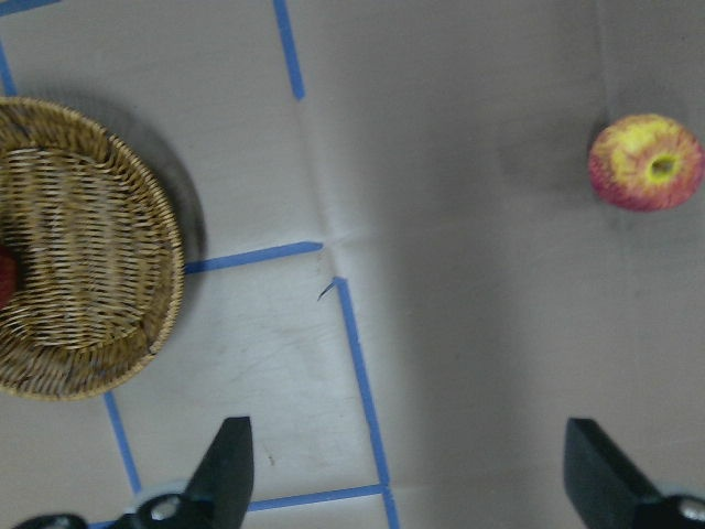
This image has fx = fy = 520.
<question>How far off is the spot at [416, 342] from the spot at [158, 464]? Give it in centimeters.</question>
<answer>27.5 cm</answer>
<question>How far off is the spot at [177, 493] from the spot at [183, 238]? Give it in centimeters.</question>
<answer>36.5 cm</answer>
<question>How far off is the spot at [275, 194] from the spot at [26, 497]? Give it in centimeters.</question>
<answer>39.6 cm</answer>
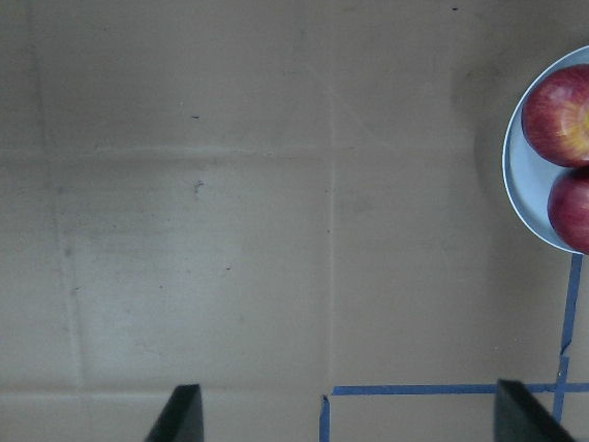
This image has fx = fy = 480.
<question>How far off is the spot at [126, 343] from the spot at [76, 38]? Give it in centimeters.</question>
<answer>28.2 cm</answer>
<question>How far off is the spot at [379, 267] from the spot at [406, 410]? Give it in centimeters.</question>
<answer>15.6 cm</answer>
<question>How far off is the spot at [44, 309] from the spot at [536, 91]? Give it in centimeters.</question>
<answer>47.8 cm</answer>
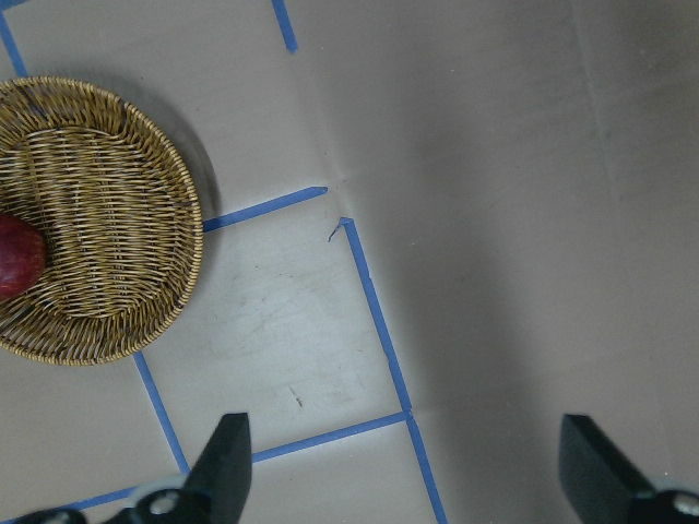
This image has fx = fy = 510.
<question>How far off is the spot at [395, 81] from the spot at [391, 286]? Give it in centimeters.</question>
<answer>18.5 cm</answer>
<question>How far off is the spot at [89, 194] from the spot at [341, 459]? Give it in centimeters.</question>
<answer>35.2 cm</answer>
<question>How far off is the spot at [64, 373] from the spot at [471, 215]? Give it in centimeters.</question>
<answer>42.7 cm</answer>
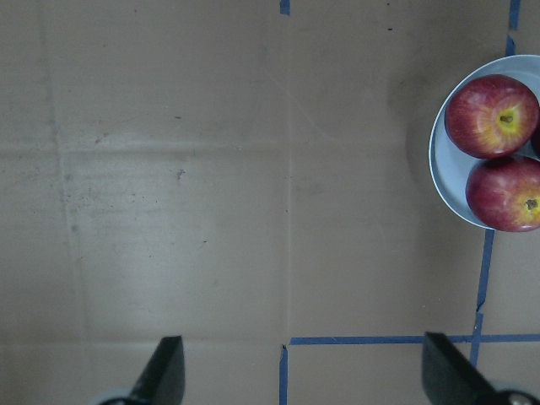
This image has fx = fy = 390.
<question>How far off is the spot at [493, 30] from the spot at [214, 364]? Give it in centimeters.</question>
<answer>49.1 cm</answer>
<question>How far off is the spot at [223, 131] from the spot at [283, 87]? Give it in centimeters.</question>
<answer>7.9 cm</answer>
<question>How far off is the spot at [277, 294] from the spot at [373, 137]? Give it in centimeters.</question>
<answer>21.2 cm</answer>
